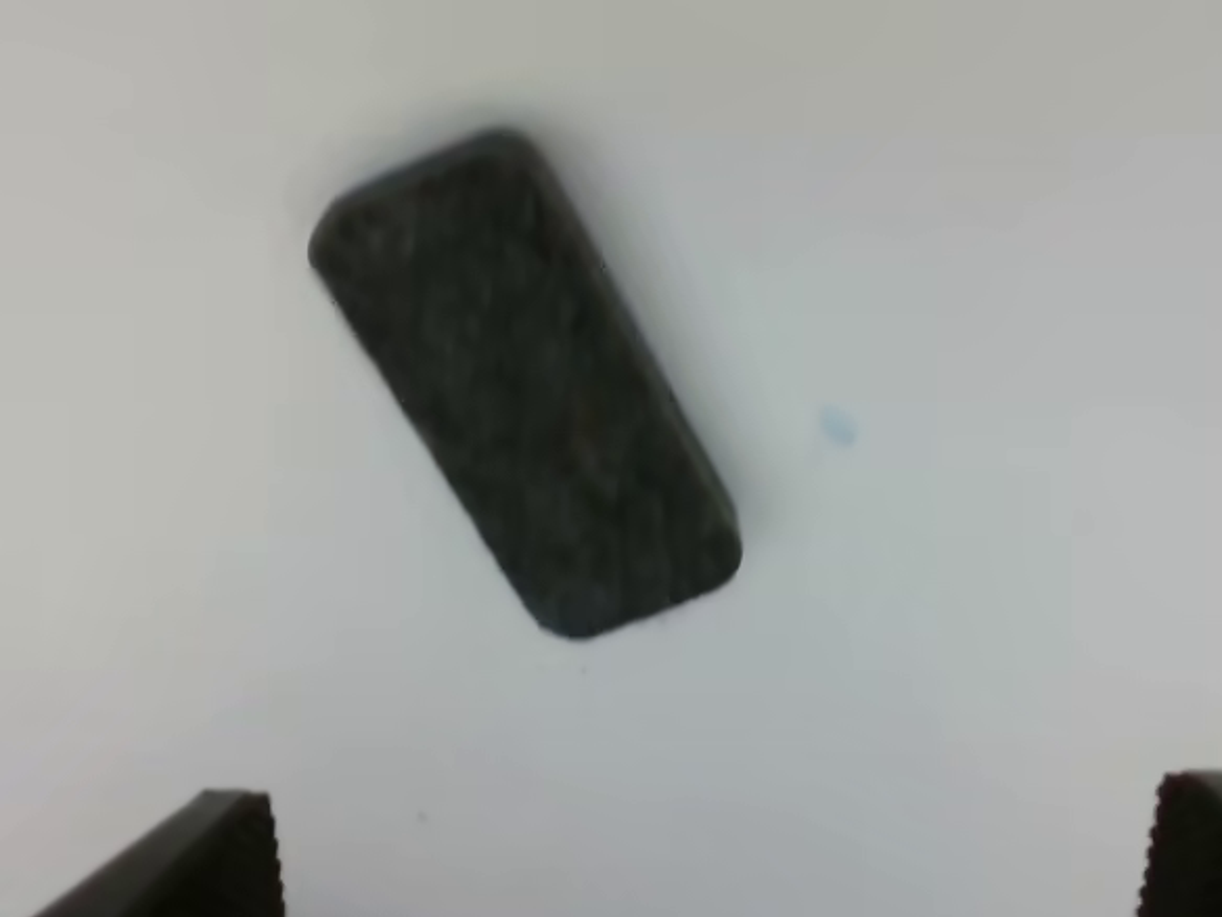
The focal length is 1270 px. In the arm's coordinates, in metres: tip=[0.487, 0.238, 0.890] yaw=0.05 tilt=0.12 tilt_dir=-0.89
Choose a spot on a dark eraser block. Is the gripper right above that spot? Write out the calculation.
Dark eraser block: at (522, 384)
Going straight down, the gripper lands at: (634, 263)
Offset right in the image: about -0.025 m
Offset up in the image: about -0.020 m
Image right, in the arm's axes = (cos(yaw), sin(yaw)) = (cos(0.05), sin(0.05)) = (0.999, 0.050)
Image up, in the arm's axes = (-sin(yaw), cos(yaw)) = (-0.050, 0.999)
Move = offset right * image right + offset up * image up = -0.025 * (0.999, 0.050) + (-0.020) * (-0.050, 0.999) = (-0.024, -0.021) m
Target = tip + move = (0.487, 0.238) + (-0.024, -0.021) = (0.463, 0.217) m
Length of the move = sqrt((-0.024)^2 + (-0.021)^2) = 0.032 m
Lined up (within 0.02 m)? 0.032 >= 0.02, so no
